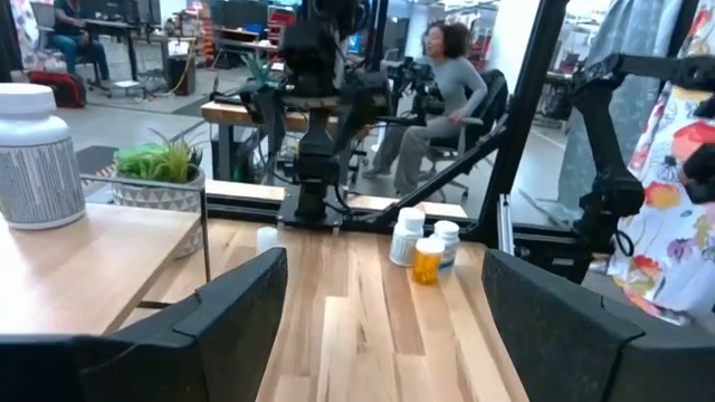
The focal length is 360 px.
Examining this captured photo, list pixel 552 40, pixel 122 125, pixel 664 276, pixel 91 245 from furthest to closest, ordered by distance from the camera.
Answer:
pixel 122 125 > pixel 664 276 > pixel 552 40 > pixel 91 245

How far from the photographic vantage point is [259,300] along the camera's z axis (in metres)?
0.082

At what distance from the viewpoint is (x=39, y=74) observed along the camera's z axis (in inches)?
162.14

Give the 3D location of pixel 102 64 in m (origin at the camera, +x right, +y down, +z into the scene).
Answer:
(-3.397, -1.846, 4.720)

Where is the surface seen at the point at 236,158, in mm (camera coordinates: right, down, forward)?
(-657, -245, 1922)

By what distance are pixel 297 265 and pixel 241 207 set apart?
0.699 feet

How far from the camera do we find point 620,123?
2.629 m

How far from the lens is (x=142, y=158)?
541 millimetres

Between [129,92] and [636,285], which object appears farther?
[129,92]

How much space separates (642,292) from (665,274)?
0.188m

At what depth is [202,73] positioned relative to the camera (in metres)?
5.067

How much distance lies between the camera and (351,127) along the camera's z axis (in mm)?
440

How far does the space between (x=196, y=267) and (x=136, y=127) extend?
155.23 inches

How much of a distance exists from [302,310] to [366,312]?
0.093m

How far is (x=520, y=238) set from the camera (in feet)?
2.498

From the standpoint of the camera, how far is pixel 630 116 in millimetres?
2544

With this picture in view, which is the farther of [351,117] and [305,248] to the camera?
[305,248]
